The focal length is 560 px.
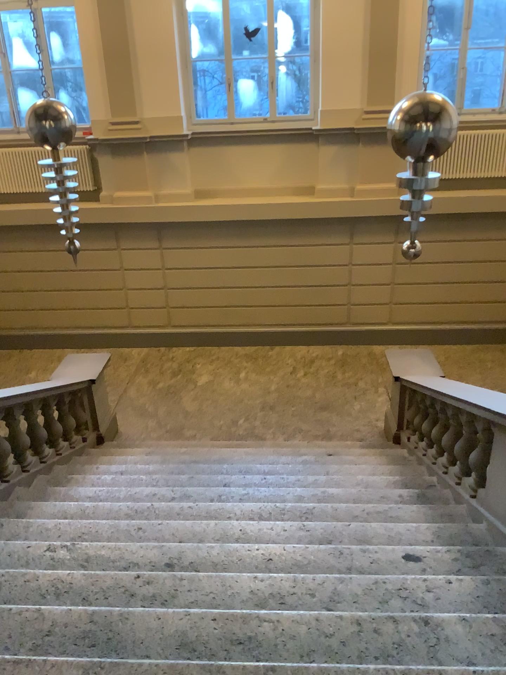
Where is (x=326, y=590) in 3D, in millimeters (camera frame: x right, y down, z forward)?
(332, 1155, 2477)

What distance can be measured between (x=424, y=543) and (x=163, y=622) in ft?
5.01

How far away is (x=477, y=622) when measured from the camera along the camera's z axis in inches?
87.6

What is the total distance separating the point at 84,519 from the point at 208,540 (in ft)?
2.99

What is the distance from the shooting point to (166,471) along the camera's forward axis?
4.60 meters

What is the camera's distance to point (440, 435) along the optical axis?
14.0 feet

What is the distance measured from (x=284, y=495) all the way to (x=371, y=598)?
1541mm

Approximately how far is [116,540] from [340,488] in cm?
171

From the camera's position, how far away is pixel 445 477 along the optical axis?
13.9ft

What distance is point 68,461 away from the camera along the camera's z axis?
192 inches

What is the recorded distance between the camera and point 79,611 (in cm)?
233

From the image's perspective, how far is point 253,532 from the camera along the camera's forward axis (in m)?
3.19

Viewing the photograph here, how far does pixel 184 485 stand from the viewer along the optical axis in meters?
4.22

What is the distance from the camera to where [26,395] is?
4344 mm

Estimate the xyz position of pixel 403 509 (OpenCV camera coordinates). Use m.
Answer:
(0.98, 1.16, 3.62)

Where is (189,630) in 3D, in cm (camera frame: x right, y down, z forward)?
(-25, 119, 221)
